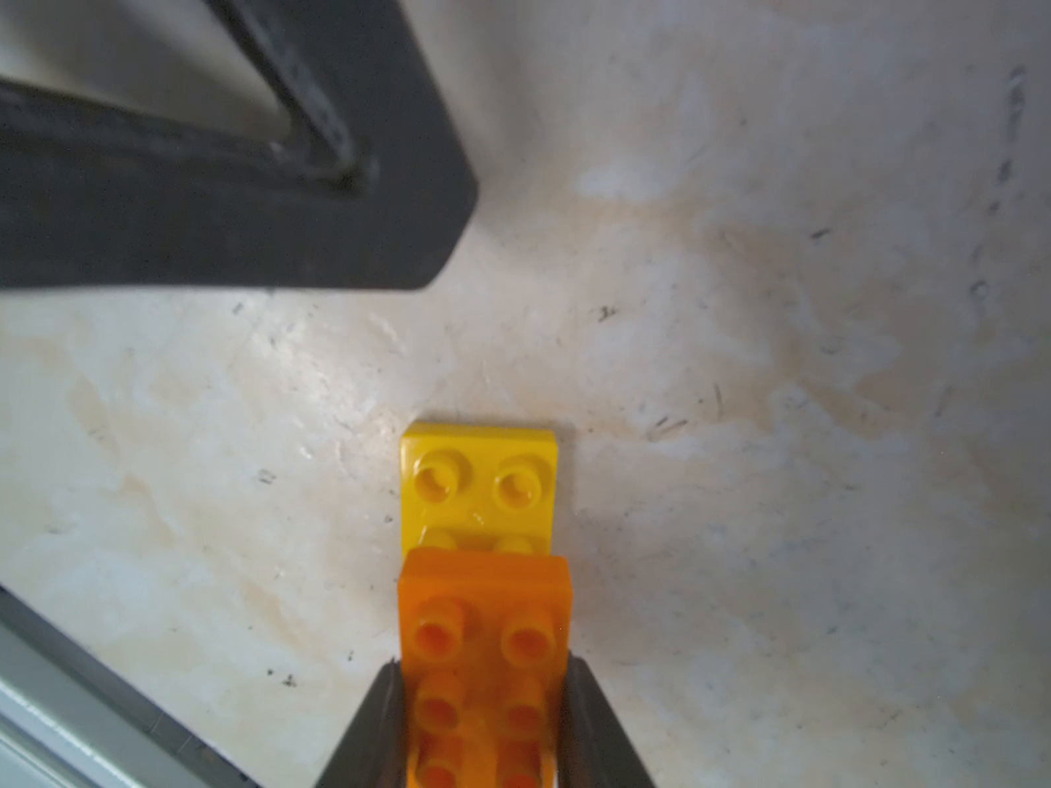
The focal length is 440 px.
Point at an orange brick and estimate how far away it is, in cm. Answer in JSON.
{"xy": [484, 605], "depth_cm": 8.0}
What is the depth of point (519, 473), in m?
0.088
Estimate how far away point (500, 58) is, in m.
0.077
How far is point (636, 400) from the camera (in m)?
0.091
